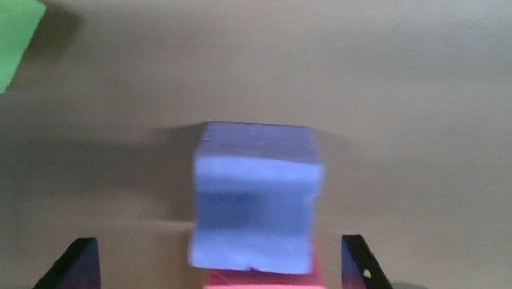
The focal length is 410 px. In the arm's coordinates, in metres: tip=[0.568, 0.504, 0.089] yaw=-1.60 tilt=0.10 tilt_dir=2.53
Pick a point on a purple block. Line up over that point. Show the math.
Purple block: pixel (259, 172)
Where the gripper would land: (228, 207)
Offset right in the image ≈ 0.014 m
Offset up in the image ≈ 0.017 m
Image right, in the arm's axes = (cos(yaw), sin(yaw)) = (cos(-1.60), sin(-1.60)) = (-0.029, -1.000)
Image up, in the arm's axes = (-sin(yaw), cos(yaw)) = (1.000, -0.029)
Move = offset right * image right + offset up * image up = 0.014 * (-0.029, -1.000) + 0.017 * (1.000, -0.029) = (0.017, -0.014) m
New position = tip + move = (0.568, 0.504) + (0.017, -0.014) = (0.585, 0.490) m
Length of the move = sqrt(0.017^2 + (-0.014)^2) = 0.022 m
Lined up already (within 0.02 m)? 0.022 >= 0.02, so no
